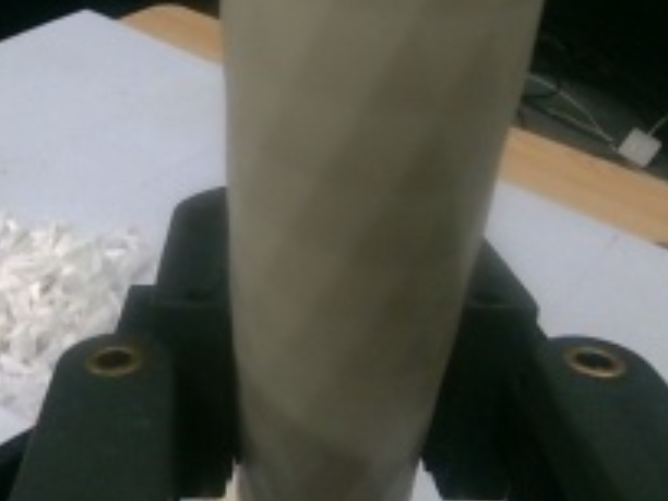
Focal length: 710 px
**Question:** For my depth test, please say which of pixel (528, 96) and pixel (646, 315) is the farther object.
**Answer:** Pixel (528, 96).

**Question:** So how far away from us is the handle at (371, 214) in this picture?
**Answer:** 2.2 inches.

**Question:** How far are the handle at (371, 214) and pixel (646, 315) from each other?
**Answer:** 13.8 inches.

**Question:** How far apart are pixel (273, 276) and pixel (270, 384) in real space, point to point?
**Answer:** 0.5 inches.

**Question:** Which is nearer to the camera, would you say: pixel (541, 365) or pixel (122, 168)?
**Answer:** Pixel (541, 365).

